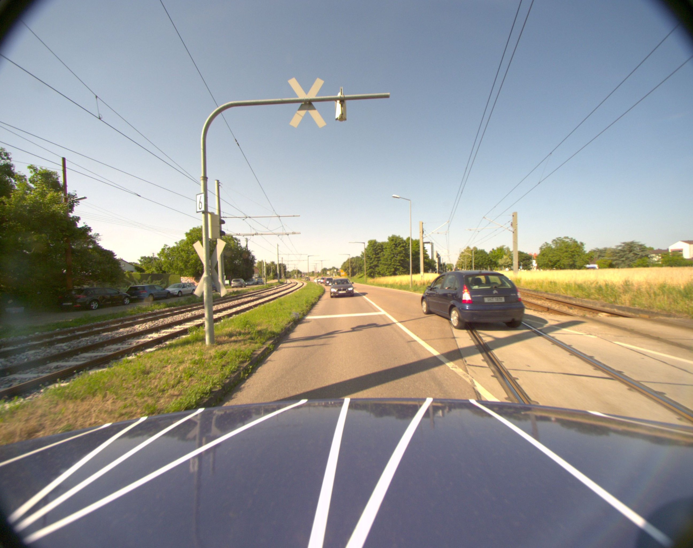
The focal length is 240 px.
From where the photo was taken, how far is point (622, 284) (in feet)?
34.6

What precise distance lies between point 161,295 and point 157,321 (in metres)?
13.8

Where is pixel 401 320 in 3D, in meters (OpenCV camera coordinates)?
(1.90, 1.55, 8.65)

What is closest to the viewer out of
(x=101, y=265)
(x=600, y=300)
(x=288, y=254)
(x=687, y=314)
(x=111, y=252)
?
(x=687, y=314)

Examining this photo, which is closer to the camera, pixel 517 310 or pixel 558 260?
pixel 517 310

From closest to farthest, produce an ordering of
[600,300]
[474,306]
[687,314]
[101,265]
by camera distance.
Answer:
[474,306]
[687,314]
[600,300]
[101,265]

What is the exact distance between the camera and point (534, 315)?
4667 mm

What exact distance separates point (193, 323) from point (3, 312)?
44.1ft

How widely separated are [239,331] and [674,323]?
41.2ft

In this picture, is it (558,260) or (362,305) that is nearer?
(362,305)

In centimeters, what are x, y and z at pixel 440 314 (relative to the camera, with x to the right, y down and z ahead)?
(275, 112, 719)

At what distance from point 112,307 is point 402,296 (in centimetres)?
2152

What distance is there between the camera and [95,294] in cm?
1586

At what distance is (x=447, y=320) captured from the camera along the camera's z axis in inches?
271

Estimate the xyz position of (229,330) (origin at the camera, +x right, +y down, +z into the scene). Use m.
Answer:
(-3.51, 1.59, 7.22)

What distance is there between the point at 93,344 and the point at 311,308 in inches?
300

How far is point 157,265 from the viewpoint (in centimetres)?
6188

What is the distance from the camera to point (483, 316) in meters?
4.93

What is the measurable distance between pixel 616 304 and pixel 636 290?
0.79 metres

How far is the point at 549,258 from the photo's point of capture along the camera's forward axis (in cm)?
7769

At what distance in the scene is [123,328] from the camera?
9248 mm

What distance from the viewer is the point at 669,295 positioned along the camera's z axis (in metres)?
7.86
